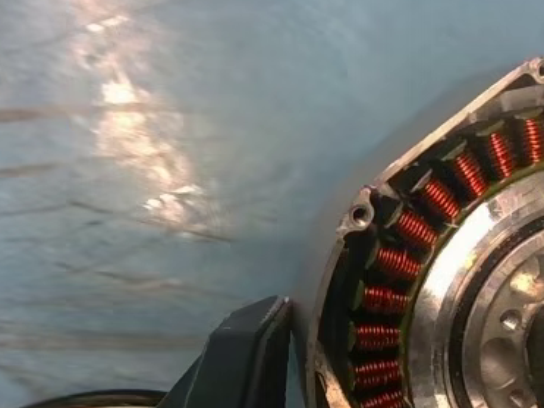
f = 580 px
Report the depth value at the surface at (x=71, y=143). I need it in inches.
I'd estimate 5 in.

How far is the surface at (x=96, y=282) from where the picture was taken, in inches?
5 in from the camera.

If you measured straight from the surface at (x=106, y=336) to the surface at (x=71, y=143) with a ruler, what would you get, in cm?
My estimate is 4 cm.

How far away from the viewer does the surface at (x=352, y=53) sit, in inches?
I'd estimate 5 in.

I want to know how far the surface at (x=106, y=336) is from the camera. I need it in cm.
Somewhere near 12 cm.

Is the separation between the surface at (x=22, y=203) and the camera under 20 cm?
yes

